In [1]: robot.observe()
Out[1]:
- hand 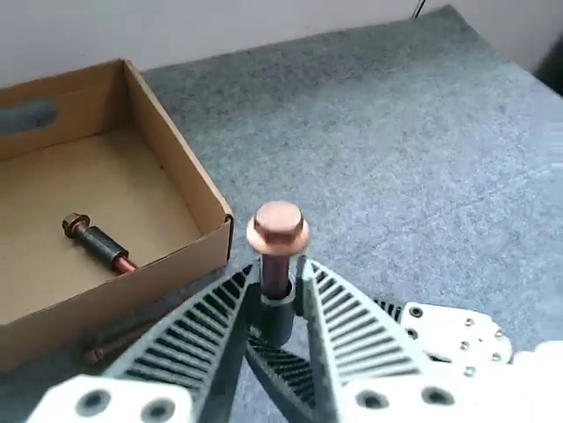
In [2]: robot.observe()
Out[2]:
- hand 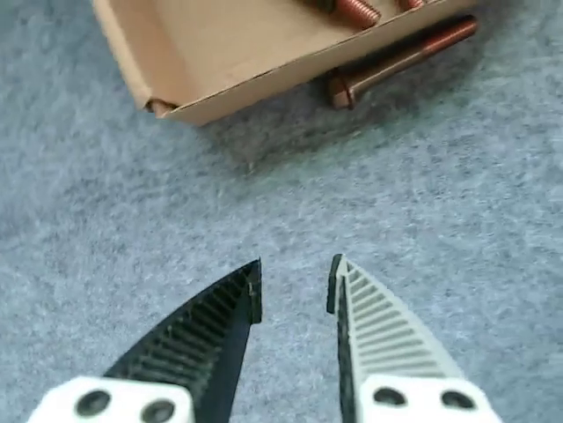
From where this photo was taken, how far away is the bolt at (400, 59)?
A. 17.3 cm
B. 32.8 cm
A
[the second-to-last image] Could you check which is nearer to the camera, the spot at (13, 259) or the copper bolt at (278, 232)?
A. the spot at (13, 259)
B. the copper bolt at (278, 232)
B
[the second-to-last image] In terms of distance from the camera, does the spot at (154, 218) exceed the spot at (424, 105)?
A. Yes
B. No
B
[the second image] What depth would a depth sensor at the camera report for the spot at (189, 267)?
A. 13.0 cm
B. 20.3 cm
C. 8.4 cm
B
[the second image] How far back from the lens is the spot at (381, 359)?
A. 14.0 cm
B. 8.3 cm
B
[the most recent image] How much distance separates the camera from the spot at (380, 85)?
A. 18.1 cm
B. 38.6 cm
A
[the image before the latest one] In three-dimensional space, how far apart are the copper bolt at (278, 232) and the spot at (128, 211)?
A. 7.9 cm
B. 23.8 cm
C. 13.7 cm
B
